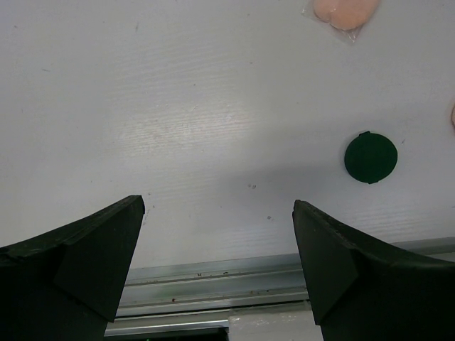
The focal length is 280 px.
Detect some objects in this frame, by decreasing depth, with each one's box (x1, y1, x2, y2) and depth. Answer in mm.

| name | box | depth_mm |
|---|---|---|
| dark green round lid | [344, 131, 397, 184] | 289 |
| peach plastic-wrapped object | [304, 0, 380, 41] | 268 |

